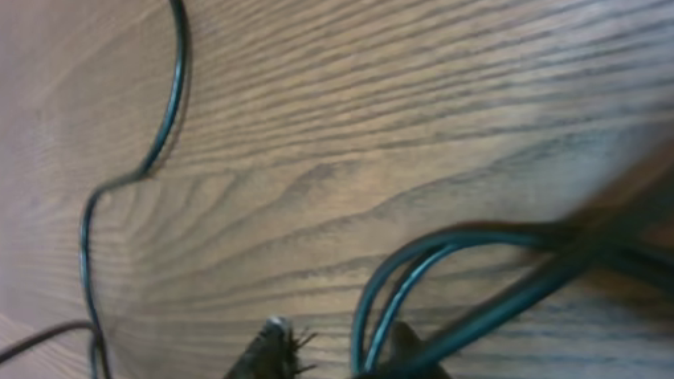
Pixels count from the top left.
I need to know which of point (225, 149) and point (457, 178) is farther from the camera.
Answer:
Between point (225, 149) and point (457, 178), the more distant from the lens is point (225, 149).
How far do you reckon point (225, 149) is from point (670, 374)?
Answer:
The segment joining point (225, 149) and point (670, 374) has a length of 6.7 in.
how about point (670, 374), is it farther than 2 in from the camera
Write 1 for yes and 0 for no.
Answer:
1
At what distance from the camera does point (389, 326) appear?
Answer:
The distance between the camera and point (389, 326) comes out to 5.6 in.
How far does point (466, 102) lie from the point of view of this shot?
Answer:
The depth of point (466, 102) is 4.8 in.
